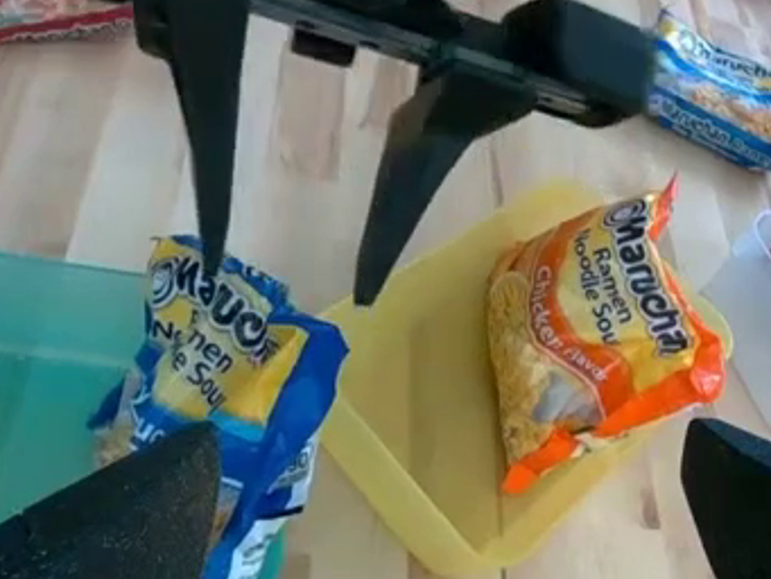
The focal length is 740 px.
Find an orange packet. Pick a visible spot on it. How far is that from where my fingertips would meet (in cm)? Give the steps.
Where the fingertips would meet: at (470, 462), depth ≈ 10.9 cm
Orange packet: at (600, 338), depth ≈ 32.7 cm
Ahead = object depth - fingertip depth = 32.7 - 10.9 = 21.8 cm
Right of the fingertips ≈ 7.9 cm
Down from the fingertips ≈ -1.8 cm
Straight-line distance = √(ahead² + right² + down²) = √(21.8² + 7.9² + (-1.8)²) = 23.3 cm
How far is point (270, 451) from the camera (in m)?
0.197
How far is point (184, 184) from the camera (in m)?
0.403
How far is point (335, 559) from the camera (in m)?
0.321
